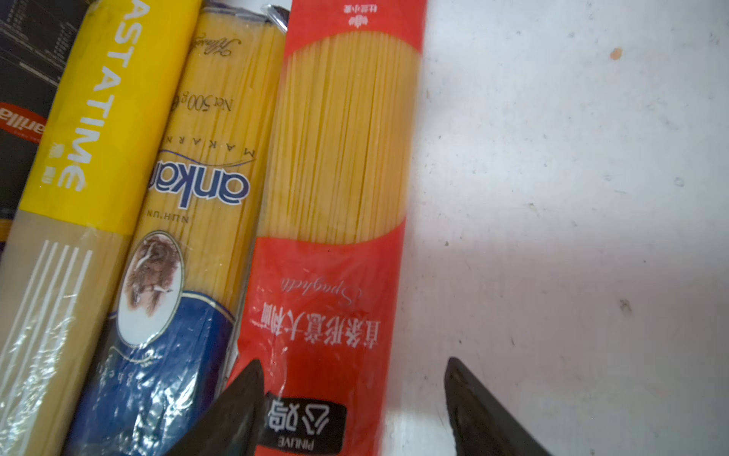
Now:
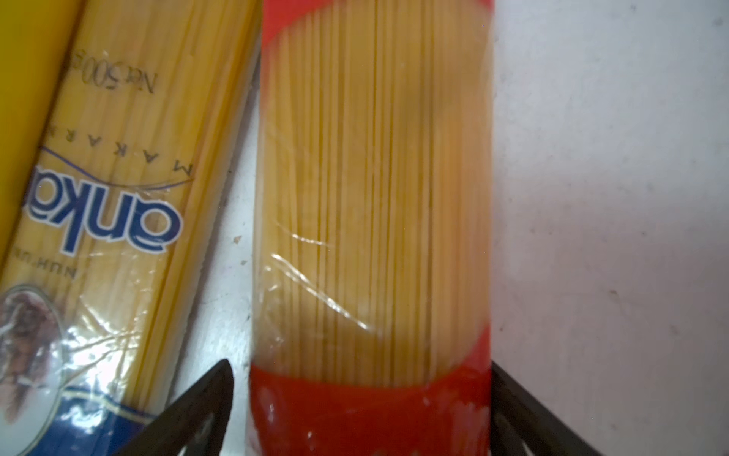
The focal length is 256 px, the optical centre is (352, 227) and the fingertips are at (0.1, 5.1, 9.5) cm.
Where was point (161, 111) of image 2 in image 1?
[234, 120]
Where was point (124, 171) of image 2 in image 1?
[214, 156]
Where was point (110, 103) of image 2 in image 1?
[205, 119]
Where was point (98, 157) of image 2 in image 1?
[199, 150]
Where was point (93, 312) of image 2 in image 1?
[198, 243]
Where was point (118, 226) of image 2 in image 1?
[212, 189]
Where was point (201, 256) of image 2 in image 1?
[260, 208]
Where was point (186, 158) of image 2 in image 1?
[251, 147]
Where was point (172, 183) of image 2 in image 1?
[243, 162]
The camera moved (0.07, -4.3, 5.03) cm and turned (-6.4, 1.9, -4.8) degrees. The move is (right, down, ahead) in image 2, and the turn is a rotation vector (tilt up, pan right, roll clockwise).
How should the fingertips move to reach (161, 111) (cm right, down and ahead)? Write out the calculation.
Same point in image 1: (234, 120)
Lens distortion: small
Without the rotation = (234, 120) rotated by (6.4, -1.9, 4.8) degrees = (228, 72)
Shift in x = 228 - 161 = 67 px
Pixels from centre = 228 - 352 = -124 px
Depth = (focal length · move right - pixels from centre · move ahead) / shift = (256 · 0.07 - (-124) · 5.03) / 67 = (17.92 - (-623.72)) / 67 = 641.64 / 67 = 9.6 cm
Right of the camera ≈ -7.2 cm
Down from the camera ≈ -4.1 cm
From the fingertips = (right, down, depth) - fingertips = (-7.2, -4.1, 9.6) - (0.1, 5.1, 9.5) = (-7.3, -9.2, 0.1) cm
Between the fingers? no
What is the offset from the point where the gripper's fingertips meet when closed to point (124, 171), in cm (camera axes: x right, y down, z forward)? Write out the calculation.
Same point in image 1: (214, 156)
Lens distortion: small
Without the rotation = (214, 156) rotated by (6.4, -1.9, 4.8) degrees = (205, 110)
Shift in x = 205 - 124 = 81 px
Pixels from centre = 205 - 352 = -147 px
Depth = (focal length · move right - pixels from centre · move ahead) / shift = (256 · 0.07 - (-147) · 5.03) / 81 = (17.92 - (-739.41)) / 81 = 757.33 / 81 = 9.3 cm
Right of the camera ≈ -8.4 cm
Down from the camera ≈ -1.9 cm
From the fingertips = (right, down, depth) - fingertips = (-8.4, -1.9, 9.3) - (0.1, 5.1, 9.5) = (-8.5, -7.0, -0.2) cm
Between the fingers? no
